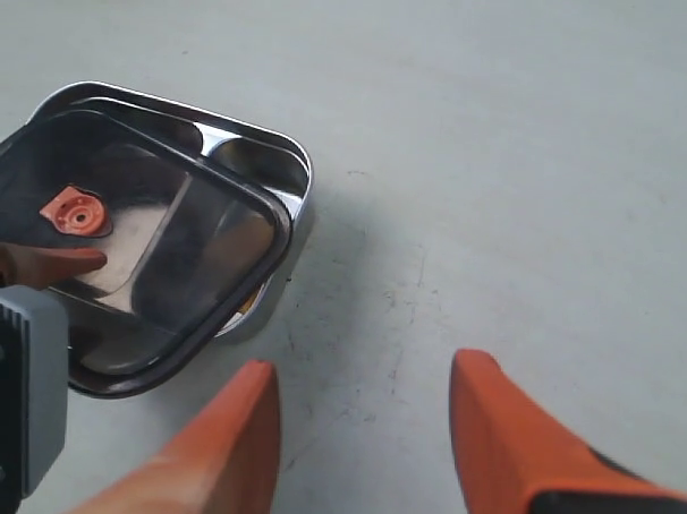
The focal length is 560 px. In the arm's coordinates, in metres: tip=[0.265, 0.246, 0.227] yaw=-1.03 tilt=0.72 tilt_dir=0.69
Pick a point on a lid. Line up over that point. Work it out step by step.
Lid: at (169, 260)
Where the gripper would land: (406, 439)
Offset right in the picture ≈ -0.137 m
Offset up in the picture ≈ 0.098 m
Picture right, in the arm's axes = (cos(yaw), sin(yaw)) = (cos(-1.03), sin(-1.03)) = (0.515, -0.857)
Picture up, in the arm's axes = (-sin(yaw), cos(yaw)) = (0.857, 0.515)
Move = offset right · picture right + offset up · picture up = -0.137 · (0.515, -0.857) + 0.098 · (0.857, 0.515) = (0.013, 0.168) m
Goal = tip + move = (0.265, 0.246) + (0.013, 0.168) = (0.278, 0.414) m
Distance to move = √(0.013² + 0.168²) = 0.169 m
Lined up to begin with (within 0.02 m)? 0.169 ≥ 0.02, so no
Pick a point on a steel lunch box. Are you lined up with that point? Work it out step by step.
Steel lunch box: at (271, 144)
Where the gripper would land: (406, 439)
Offset right in the picture ≈ -0.088 m
Offset up in the picture ≈ 0.190 m
Picture right, in the arm's axes = (cos(yaw), sin(yaw)) = (cos(-1.03), sin(-1.03)) = (0.515, -0.857)
Picture up, in the arm's axes = (-sin(yaw), cos(yaw)) = (0.857, 0.515)
Move = offset right · picture right + offset up · picture up = -0.088 · (0.515, -0.857) + 0.190 · (0.857, 0.515) = (0.118, 0.173) m
Goal = tip + move = (0.265, 0.246) + (0.118, 0.173) = (0.383, 0.419) m
Distance to move = √(0.118² + 0.173²) = 0.209 m
Lined up (within 0.02 m)? 0.209 ≥ 0.02, so no
